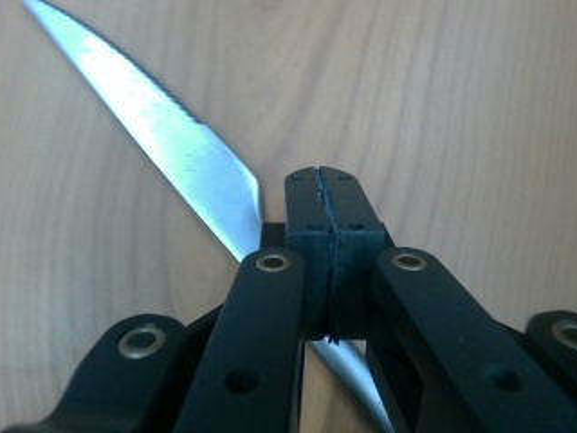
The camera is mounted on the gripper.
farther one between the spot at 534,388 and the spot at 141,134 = the spot at 141,134
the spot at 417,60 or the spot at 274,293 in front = the spot at 274,293
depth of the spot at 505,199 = 13 cm
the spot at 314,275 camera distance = 8 cm
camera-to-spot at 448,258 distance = 13 cm
